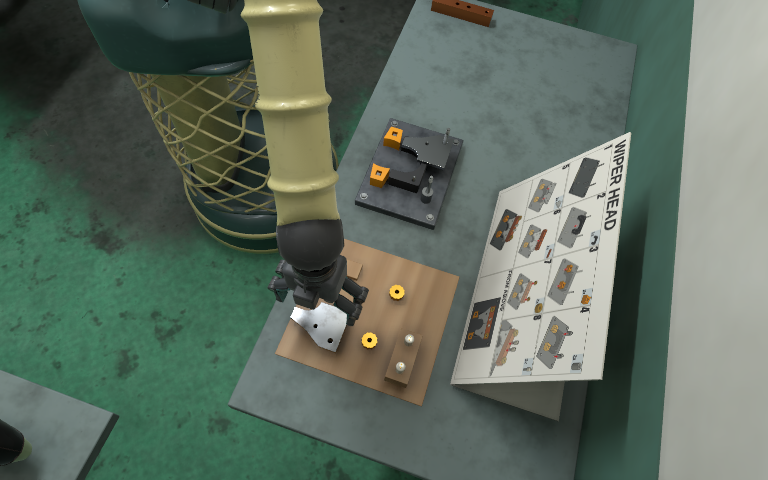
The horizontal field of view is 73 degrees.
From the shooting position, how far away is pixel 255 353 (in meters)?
0.90

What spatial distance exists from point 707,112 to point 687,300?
12.69 inches

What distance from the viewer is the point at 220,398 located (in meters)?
1.68

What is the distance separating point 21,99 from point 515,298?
2299 mm

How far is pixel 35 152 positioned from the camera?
2068mm

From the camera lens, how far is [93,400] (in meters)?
1.65

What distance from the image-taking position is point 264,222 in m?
1.76

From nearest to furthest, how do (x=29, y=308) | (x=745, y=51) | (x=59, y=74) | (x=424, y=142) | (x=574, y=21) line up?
(x=745, y=51) → (x=424, y=142) → (x=29, y=308) → (x=59, y=74) → (x=574, y=21)

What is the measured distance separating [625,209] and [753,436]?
606mm

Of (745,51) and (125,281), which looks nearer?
(745,51)

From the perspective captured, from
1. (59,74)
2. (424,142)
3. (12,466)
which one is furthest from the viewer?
(59,74)

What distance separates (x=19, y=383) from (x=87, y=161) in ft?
4.75

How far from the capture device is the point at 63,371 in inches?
66.45

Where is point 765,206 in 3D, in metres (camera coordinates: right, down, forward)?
(0.429, -0.038, 0.581)

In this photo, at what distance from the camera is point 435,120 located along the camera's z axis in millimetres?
1171

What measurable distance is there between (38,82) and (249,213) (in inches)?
50.97

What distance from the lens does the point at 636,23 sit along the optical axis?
4.657ft

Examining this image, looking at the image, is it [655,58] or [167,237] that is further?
[167,237]

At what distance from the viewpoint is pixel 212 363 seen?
5.671 ft

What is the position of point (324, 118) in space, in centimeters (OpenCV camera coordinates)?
(-6.6, -13.6, 57.8)

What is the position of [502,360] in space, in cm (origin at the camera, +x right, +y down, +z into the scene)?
(18.7, 19.0, 81.7)

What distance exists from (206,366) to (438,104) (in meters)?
1.16

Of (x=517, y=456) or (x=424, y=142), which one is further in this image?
(x=424, y=142)
